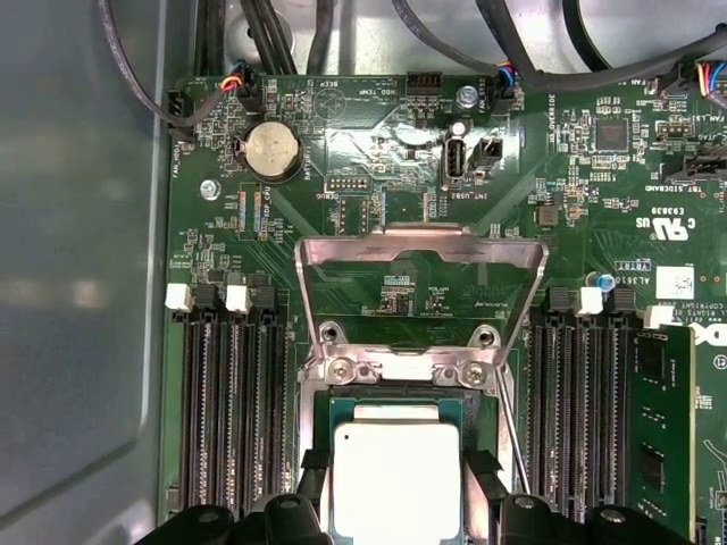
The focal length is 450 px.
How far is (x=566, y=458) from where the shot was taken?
15.5 cm

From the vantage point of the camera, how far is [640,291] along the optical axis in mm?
158

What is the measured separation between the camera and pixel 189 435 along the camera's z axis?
0.163 m

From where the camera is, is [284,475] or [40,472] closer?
[40,472]

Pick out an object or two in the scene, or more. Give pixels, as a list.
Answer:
- cpu cover (420, 236)

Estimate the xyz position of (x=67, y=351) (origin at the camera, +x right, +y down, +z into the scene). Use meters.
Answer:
(-0.081, 0.020, 0.121)

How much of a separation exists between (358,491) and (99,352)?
9.2cm

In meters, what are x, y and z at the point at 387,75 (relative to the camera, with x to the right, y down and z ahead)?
(0.009, -0.076, 0.166)

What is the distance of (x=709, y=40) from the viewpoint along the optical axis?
14.9cm

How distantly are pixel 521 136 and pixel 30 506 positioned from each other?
18.4 cm

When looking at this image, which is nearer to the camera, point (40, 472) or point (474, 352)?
point (40, 472)

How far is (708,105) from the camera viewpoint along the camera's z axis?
0.523 feet

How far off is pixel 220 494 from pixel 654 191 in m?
0.191

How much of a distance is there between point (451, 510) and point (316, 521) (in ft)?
0.212

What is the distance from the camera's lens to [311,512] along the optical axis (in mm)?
100

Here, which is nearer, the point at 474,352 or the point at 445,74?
the point at 474,352

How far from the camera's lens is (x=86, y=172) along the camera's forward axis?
0.127m

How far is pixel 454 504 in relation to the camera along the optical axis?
0.144m
